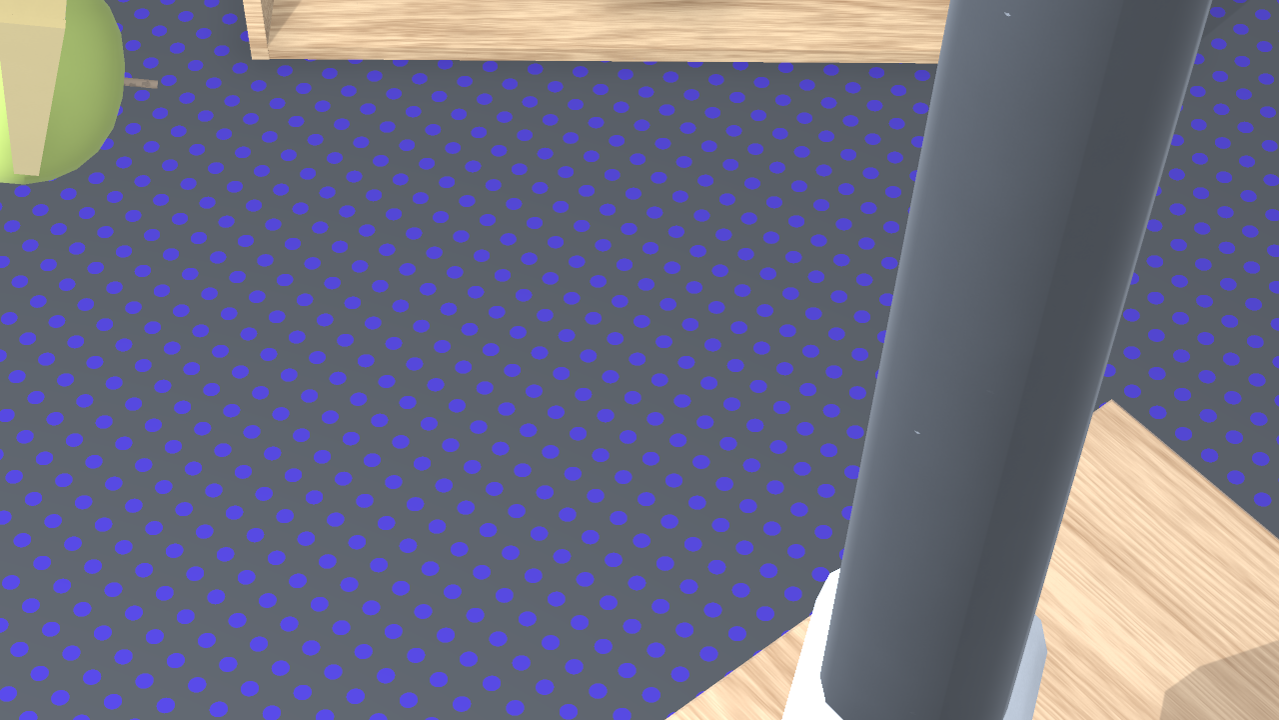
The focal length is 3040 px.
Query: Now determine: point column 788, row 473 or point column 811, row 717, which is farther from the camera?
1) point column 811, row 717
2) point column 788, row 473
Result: 2)
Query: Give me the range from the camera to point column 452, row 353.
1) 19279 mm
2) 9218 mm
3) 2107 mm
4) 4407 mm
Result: 3)
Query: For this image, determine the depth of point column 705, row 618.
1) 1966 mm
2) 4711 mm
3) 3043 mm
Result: 1)
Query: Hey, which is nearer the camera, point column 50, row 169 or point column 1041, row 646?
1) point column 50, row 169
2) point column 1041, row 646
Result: 1)
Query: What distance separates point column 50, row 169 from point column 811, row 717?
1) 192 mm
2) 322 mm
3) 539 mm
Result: 2)
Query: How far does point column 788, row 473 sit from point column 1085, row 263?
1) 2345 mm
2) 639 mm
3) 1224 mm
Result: 3)
